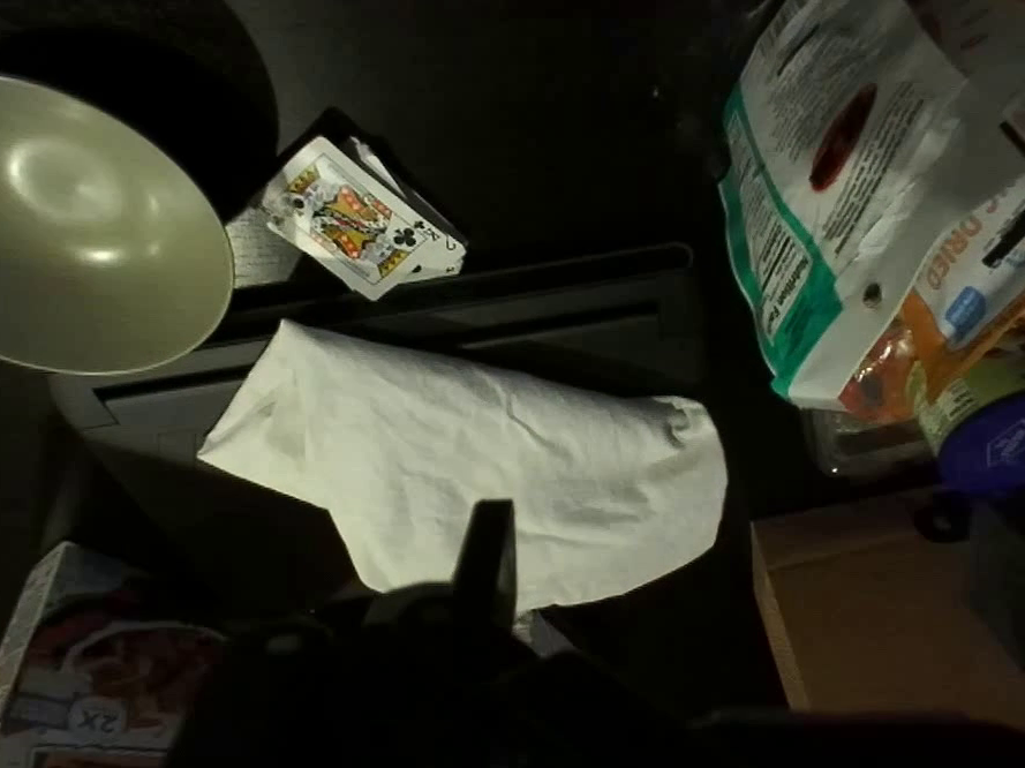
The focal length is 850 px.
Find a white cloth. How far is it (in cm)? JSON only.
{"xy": [394, 434], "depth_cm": 50.2}
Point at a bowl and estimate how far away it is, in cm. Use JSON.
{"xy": [36, 234], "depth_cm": 42.5}
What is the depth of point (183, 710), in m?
0.644
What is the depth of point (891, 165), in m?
0.291
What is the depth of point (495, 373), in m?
0.507
